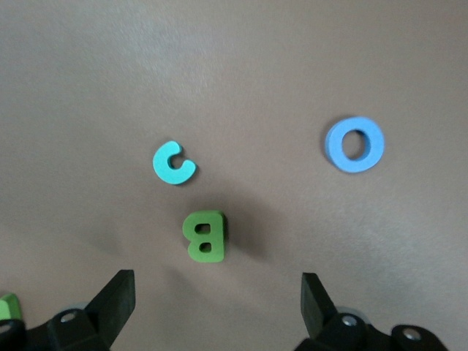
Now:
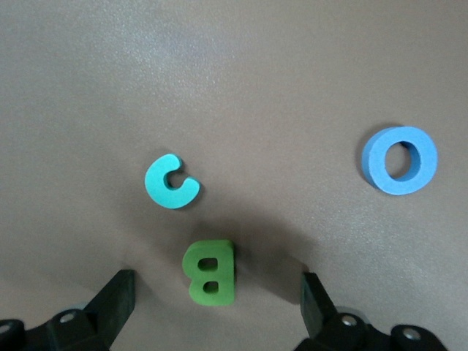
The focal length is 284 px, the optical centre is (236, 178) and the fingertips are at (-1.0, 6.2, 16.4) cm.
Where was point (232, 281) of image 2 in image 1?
[222, 243]
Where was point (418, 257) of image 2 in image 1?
[374, 224]
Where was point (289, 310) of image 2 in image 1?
[268, 268]
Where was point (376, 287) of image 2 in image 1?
[341, 249]
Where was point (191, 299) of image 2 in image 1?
[189, 257]
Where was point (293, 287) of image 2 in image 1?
[272, 249]
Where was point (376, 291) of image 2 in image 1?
[341, 253]
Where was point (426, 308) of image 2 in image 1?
[382, 266]
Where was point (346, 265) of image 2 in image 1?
[315, 231]
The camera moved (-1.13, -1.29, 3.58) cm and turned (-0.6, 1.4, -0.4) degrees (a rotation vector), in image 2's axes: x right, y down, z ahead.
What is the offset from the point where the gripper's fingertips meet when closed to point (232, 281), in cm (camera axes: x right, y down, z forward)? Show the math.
Same point in image 1: (222, 243)
Lens distortion: small
With the camera's turn undone = (222, 243) rotated by (0.6, -1.4, 0.4) degrees = (215, 240)
Parallax in y = 240 − 281 = -41 px
Pixels from centre = 240 − 178 = 62 px
Depth = (focal length × move down − pixels from centre × move ahead) ÷ parallax = (284 × (-1.29) − 62 × 3.58) ÷ (-41) = (-366.36 − 221.96) ÷ (-41) = -588.32 ÷ (-41) = 14.3 cm
Right of the camera = (x − centre x) × depth ÷ focal length = (232 − 236) × 14.3 ÷ 284 = -0.2 cm
Down from the camera = (y − centre y) × depth ÷ focal length = (281 − 178) × 14.3 ÷ 284 = 5.2 cm
From the fingertips = (right, down, depth) − fingertips = (-0.2, 5.2, 14.3) − (-1.0, 6.2, 16.4) = (0.8, -1.0, -2.1) cm
Would the fingertips close on that exact spot? maybe
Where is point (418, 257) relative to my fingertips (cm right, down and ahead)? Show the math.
Same point in image 1: (374, 224)
Lens distortion: small
With the camera's turn undone = (374, 224) rotated by (0.6, -1.4, 0.4) degrees = (365, 221)
Parallax in x = 365 − 418 = -53 px
Pixels from centre = 365 − 236 = 129 px
Depth = (focal length × move right − pixels from centre × move ahead) ÷ parallax = (284 × (-1.13) − 129 × 3.58) ÷ (-53) = (-320.92 − 461.82) ÷ (-53) = -782.74 ÷ (-53) = 14.8 cm
Right of the camera = (x − centre x) × depth ÷ focal length = (418 − 236) × 14.8 ÷ 284 = 9.5 cm
Down from the camera = (y − centre y) × depth ÷ focal length = (257 − 178) × 14.8 ÷ 284 = 4.1 cm
From the fingertips = (right, down, depth) − fingertips = (9.5, 4.1, 14.8) − (-1.0, 6.2, 16.4) = (10.5, -2.1, -1.6) cm
Would the fingertips close on that exact spot? no
